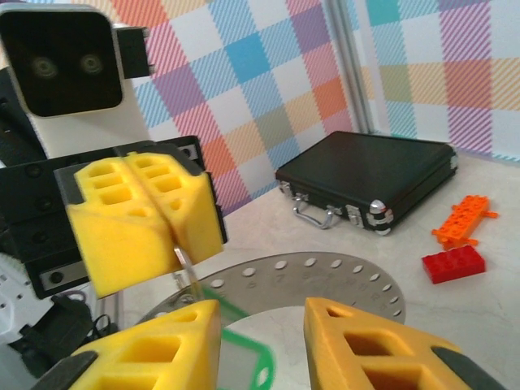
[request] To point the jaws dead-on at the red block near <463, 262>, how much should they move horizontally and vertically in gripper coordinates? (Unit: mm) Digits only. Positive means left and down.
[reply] [-255, 174]
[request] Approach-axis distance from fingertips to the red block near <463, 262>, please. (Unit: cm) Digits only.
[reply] 25.0
